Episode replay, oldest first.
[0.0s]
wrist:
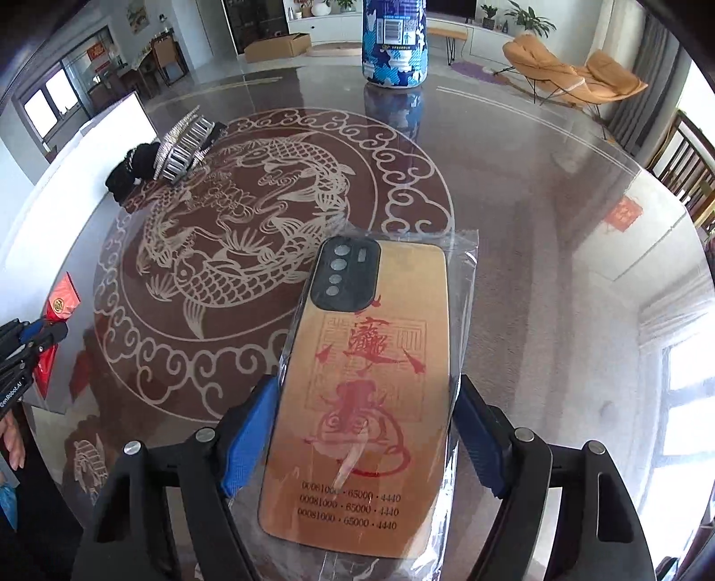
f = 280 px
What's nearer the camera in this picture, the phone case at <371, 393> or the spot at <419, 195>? the phone case at <371, 393>
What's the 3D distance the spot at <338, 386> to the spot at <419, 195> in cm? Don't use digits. fifteen centimetres
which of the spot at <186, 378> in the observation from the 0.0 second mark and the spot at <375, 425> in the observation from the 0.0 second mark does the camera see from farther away the spot at <186, 378> in the observation from the 0.0 second mark
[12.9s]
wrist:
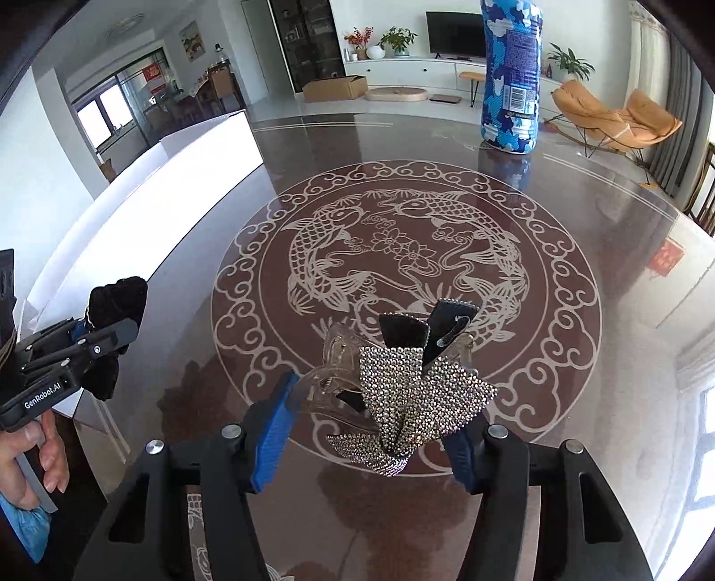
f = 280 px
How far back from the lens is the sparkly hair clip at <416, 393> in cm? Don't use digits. eight centimetres
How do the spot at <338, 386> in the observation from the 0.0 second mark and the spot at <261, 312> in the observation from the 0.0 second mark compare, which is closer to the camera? the spot at <338, 386> in the observation from the 0.0 second mark
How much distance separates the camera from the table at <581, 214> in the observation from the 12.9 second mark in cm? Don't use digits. twenty-three centimetres
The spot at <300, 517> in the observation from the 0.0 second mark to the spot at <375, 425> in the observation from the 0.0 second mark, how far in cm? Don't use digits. five centimetres
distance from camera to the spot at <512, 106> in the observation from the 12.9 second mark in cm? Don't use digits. twenty-five centimetres
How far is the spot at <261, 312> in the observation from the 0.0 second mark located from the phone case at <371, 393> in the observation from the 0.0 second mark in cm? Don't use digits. nine centimetres
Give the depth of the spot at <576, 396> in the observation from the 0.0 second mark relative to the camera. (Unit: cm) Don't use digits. thirteen centimetres
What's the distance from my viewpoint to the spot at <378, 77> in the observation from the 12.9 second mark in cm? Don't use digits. two hundred twelve centimetres
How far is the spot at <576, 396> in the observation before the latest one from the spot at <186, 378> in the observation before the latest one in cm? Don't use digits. twenty-five centimetres
